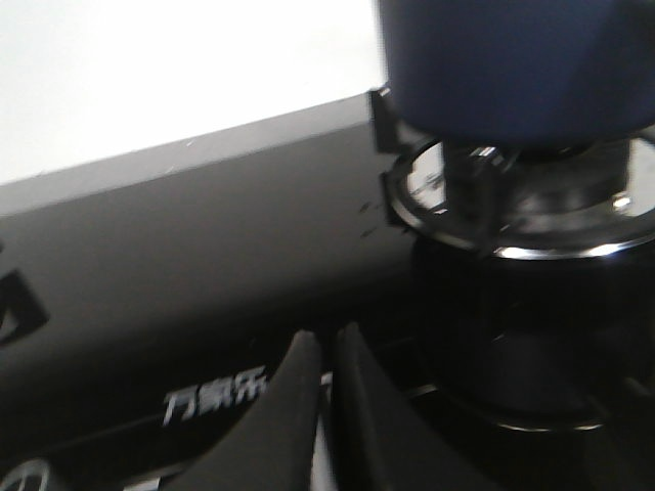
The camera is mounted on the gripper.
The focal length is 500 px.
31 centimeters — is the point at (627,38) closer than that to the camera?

yes

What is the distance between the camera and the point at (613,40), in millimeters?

~191 millimeters

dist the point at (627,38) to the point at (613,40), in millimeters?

~5 millimeters

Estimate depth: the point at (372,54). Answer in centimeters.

~53.0 centimeters

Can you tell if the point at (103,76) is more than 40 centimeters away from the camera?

yes

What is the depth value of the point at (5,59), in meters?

~0.459 meters

